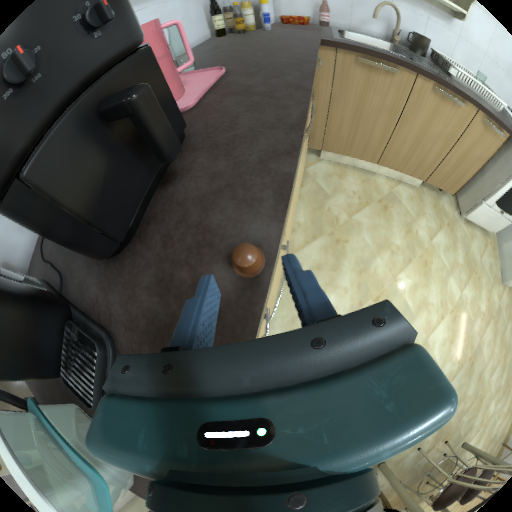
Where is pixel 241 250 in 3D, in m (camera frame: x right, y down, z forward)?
(-0.014, -0.005, 0.197)

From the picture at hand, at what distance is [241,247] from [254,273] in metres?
0.034

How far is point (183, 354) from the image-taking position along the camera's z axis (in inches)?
2.48

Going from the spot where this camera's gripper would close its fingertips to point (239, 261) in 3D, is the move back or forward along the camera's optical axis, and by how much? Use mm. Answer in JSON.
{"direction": "forward", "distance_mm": 44}

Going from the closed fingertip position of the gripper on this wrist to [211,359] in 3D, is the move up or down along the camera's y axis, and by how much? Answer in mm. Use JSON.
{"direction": "down", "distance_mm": 18}

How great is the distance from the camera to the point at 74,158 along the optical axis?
0.122 metres

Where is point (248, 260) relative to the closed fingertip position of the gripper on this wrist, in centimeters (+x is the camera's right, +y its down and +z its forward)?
(-0.2, -1.1, 4.3)

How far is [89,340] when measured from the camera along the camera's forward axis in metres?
0.196

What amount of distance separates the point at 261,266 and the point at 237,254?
34 millimetres

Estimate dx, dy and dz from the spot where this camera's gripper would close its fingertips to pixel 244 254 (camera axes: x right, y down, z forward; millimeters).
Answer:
(-6, -17, 43)

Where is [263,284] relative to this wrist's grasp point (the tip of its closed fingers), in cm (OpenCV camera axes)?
(1.3, 1.5, 6.1)

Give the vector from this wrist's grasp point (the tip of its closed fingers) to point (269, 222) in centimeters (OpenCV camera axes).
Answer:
(2.0, -5.4, 8.1)

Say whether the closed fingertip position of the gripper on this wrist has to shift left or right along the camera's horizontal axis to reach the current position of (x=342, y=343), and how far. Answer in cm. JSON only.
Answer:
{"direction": "right", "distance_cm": 3.0}

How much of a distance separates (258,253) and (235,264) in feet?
0.085

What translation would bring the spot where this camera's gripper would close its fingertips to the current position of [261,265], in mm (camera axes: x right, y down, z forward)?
(11, -5, 65)

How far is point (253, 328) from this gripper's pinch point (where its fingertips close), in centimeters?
7.6

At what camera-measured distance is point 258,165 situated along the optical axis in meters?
0.261

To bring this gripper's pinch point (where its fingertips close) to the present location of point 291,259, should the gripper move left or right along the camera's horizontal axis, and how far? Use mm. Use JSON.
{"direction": "right", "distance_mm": 29}

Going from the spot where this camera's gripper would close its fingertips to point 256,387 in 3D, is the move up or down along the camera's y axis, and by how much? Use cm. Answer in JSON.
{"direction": "down", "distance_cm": 2.0}

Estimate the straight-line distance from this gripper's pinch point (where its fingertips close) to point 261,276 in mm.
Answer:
65
